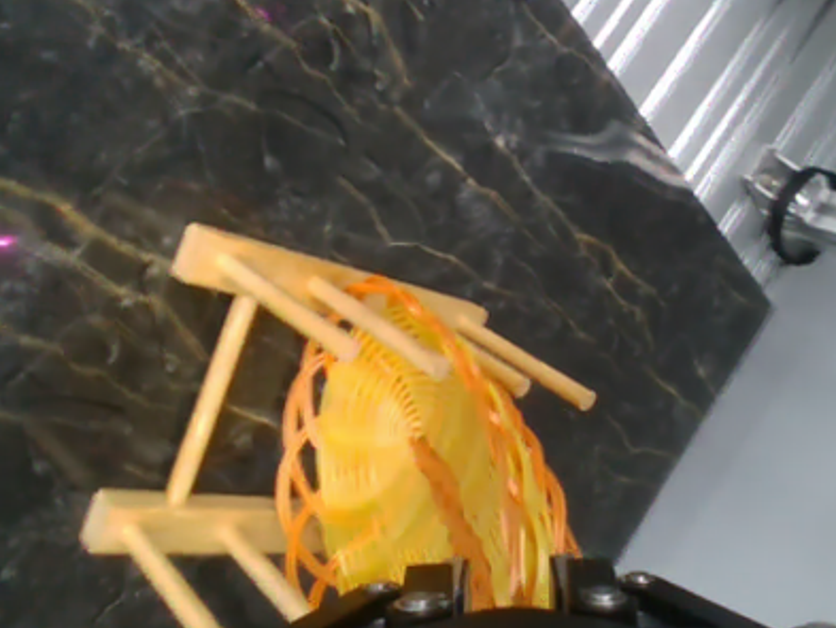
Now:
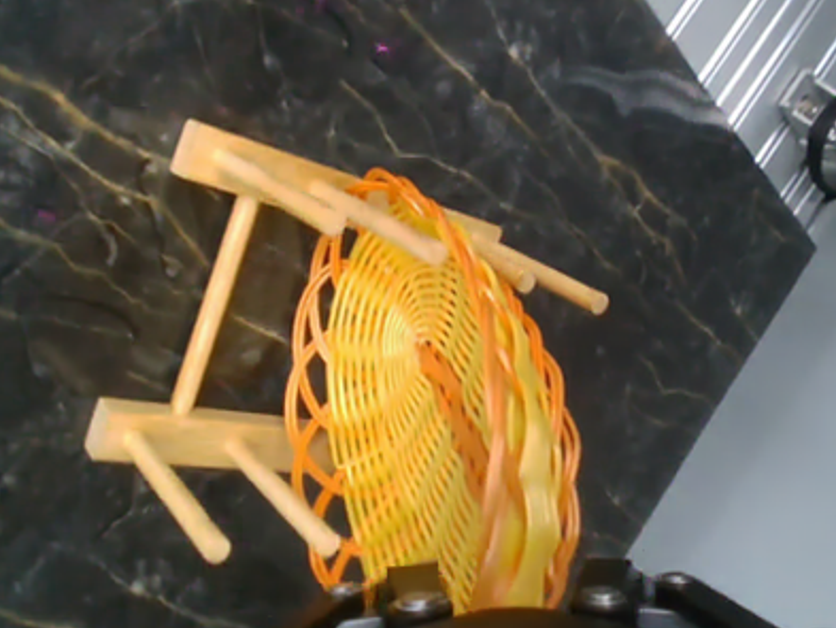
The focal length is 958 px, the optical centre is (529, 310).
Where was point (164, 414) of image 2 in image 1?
[161, 505]
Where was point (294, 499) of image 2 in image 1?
[284, 584]
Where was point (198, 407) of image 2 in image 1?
[193, 496]
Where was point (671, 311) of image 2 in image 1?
[639, 374]
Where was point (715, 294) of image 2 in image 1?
[681, 357]
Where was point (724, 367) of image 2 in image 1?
[687, 423]
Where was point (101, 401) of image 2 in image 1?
[99, 495]
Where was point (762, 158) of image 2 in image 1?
[724, 226]
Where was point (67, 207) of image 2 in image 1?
[70, 312]
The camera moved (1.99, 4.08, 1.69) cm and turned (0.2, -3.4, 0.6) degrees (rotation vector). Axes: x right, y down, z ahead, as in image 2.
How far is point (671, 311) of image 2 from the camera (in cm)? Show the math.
Match in image 1: (639, 374)
Lens distortion: small
Corrected for the turn = (639, 374) rotated by (-0.2, 3.4, -0.6) degrees = (698, 376)
Shift in y = 376 − 311 = 65 px
Pixels from centre = 376 − 310 = 66 px
Depth = (focal length × move down − pixels from centre × move ahead) / shift = (958 × 4.08 − 66 × 1.69) / 65 = (3908.64 − 111.54) / 65 = 3797.1 / 65 = 58.4 cm
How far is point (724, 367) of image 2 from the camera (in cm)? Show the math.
Match in image 1: (687, 423)
Lens distortion: small
Corrected for the turn = (687, 423) rotated by (-0.2, 3.4, -0.6) degrees = (747, 426)
Shift in y = 426 − 367 = 59 px
Pixels from centre = 426 − 310 = 116 px
Depth = (focal length × move down − pixels from centre × move ahead) / shift = (958 × 4.08 − 116 × 1.69) / 59 = (3908.64 − 196.04) / 59 = 3712.6 / 59 = 62.9 cm
